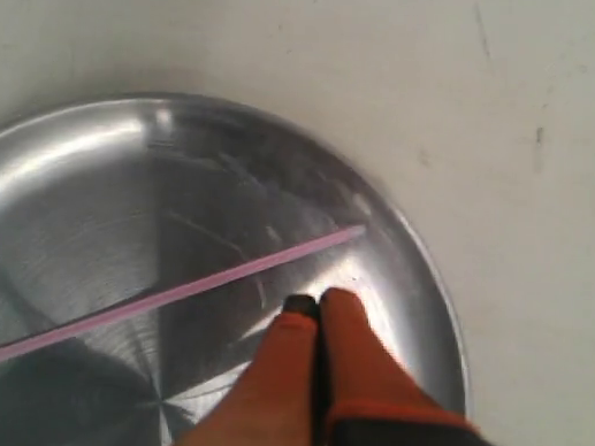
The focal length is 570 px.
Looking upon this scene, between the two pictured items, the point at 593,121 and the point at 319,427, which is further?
the point at 593,121

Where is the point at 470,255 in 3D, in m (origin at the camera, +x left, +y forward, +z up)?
(-0.082, 0.268, -0.015)

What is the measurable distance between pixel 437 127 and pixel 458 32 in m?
0.050

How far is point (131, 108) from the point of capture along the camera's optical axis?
0.243 meters

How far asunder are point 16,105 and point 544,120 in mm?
248

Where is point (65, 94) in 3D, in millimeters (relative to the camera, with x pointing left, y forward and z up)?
(104, 255, 57)

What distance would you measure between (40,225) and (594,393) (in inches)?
10.27

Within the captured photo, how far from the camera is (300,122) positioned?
26.4 cm

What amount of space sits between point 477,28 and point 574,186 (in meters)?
0.092

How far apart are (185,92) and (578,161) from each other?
0.634 ft

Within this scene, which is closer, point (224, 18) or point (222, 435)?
point (222, 435)

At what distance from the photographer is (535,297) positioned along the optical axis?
0.270 meters

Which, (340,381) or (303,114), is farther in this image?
(303,114)

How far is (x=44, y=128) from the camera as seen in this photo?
0.784 ft

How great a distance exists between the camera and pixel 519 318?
269 mm

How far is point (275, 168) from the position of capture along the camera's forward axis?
0.832 feet

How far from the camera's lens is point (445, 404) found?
9.95 inches

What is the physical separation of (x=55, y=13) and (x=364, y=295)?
19.0 centimetres

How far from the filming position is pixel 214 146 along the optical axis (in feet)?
0.823

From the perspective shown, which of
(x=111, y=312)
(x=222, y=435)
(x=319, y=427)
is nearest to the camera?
(x=222, y=435)

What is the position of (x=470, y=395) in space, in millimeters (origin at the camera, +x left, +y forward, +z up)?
(-78, 261, -78)

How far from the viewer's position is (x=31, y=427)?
24.1 centimetres

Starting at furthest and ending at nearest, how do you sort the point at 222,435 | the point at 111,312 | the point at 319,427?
the point at 111,312 > the point at 319,427 > the point at 222,435
